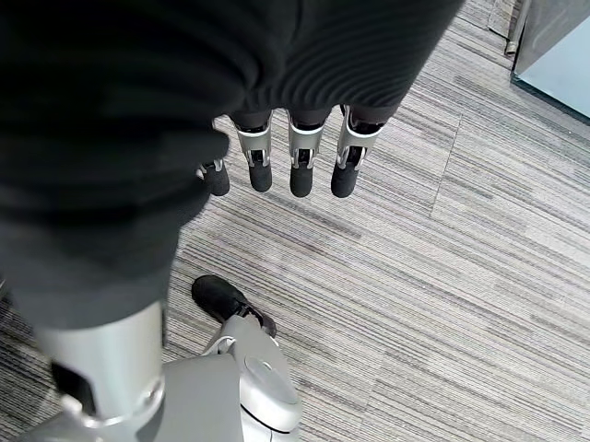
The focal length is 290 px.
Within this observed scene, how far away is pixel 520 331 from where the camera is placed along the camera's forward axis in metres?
0.59

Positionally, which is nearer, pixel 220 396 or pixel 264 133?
pixel 264 133

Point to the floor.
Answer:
(443,276)

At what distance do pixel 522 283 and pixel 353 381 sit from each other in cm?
42.1

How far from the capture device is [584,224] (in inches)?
26.34

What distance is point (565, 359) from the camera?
58.7cm

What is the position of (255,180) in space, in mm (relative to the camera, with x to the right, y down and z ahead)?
(-16, -37, 190)

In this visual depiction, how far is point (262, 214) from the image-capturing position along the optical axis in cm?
58.9

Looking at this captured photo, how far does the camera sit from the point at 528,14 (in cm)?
79.1

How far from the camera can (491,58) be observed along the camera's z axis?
74.7cm

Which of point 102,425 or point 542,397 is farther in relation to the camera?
point 542,397

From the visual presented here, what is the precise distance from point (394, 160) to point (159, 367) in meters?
0.66

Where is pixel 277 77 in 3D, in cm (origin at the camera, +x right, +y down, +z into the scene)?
(-0.1, -3.7, 6.9)

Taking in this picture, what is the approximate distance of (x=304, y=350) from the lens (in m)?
0.54

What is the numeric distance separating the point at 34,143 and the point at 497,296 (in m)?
0.75

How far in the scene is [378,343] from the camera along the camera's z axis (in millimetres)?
554

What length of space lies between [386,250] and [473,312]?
21.1 cm

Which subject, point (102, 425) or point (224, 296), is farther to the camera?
point (224, 296)
